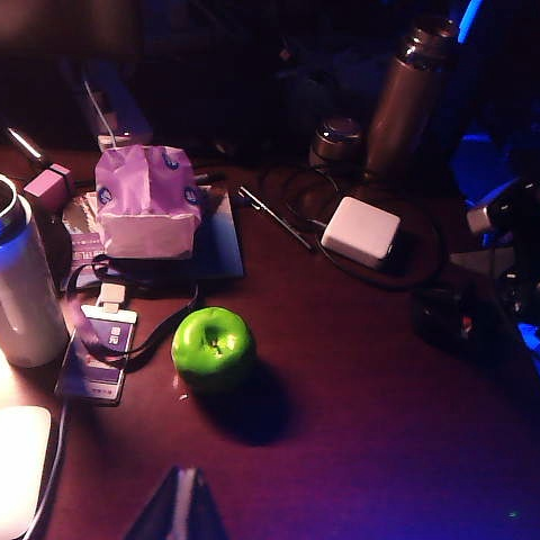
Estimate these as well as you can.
Operator: Report the depth value at the uncapped white thermos.
Robot: ~39.7 cm
Operator: Does the glossy round green apple measure wider than 10 cm across?
Robot: no
